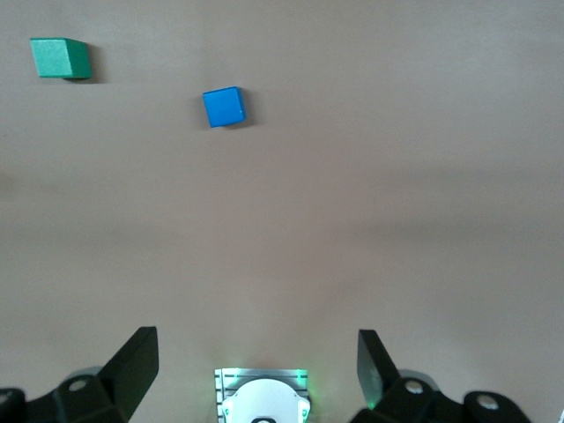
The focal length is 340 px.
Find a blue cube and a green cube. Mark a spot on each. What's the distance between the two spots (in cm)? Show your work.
Blue cube: at (224, 103), depth ≈ 48.6 cm
Green cube: at (62, 57), depth ≈ 46.0 cm
Difference in the image plane ≈ 22.4 cm
Depth difference = 48.6 − 46.0 = 2.6 cm
Distance = √(difference in the image plane² + depth difference²) = √(22.4² + 2.6²) = 22.6 cm
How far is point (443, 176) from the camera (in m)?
0.568
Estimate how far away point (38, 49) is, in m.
0.457
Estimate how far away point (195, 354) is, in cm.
69.1
